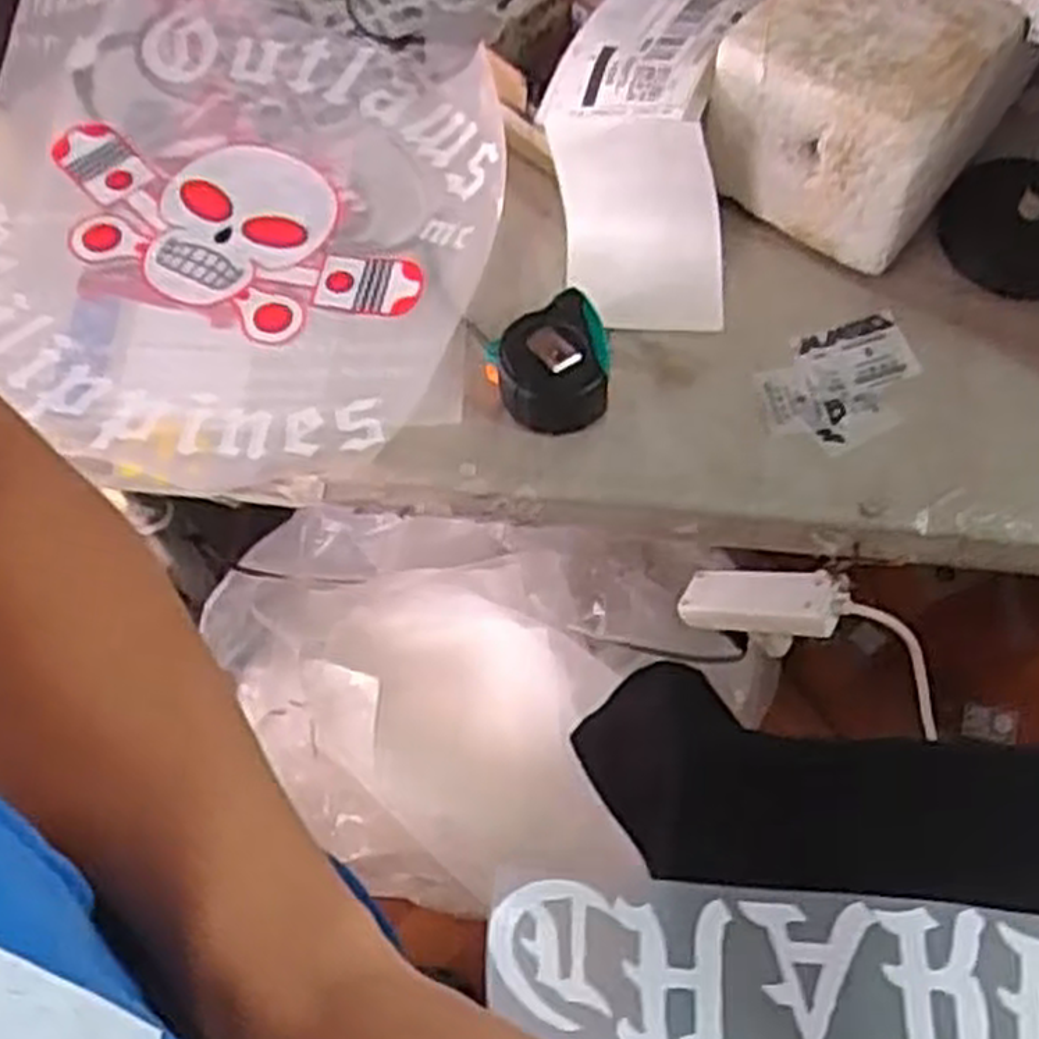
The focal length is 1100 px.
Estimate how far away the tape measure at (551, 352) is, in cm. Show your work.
Edges: (563, 290), (563, 436)
True span ≈ 8.7 cm
Span in pixels = 436 - 290 = 146 px
Distance from the camera = focal length · true span / span in pixels = 1100 · 8.7 / 146 = 65.5 cm
